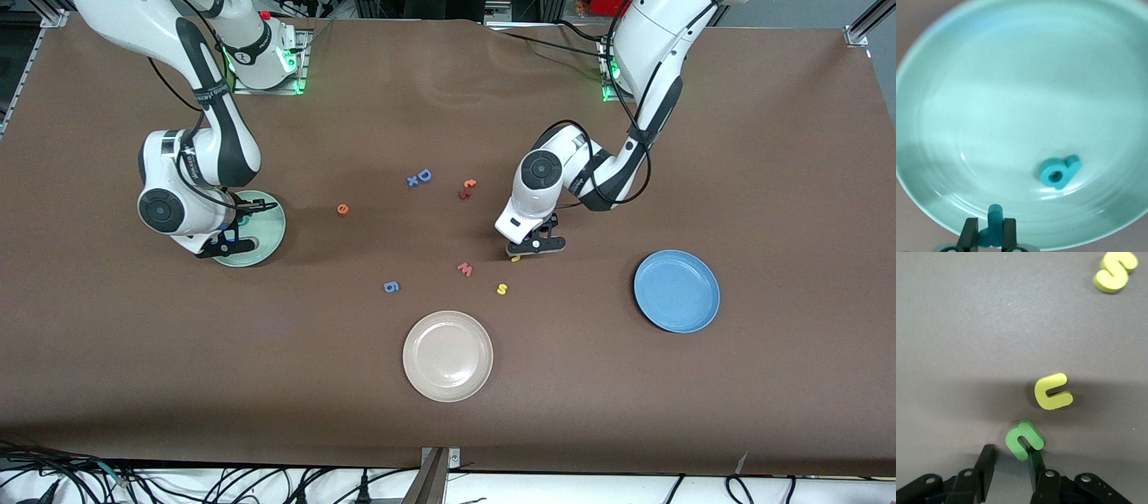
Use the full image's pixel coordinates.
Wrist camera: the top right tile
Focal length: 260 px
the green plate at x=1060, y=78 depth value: 16 centimeters
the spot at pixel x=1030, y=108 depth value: 17 centimeters
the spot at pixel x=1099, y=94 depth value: 17 centimeters
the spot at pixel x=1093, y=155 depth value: 19 centimeters
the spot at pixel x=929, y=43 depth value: 13 centimeters
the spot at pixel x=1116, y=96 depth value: 17 centimeters
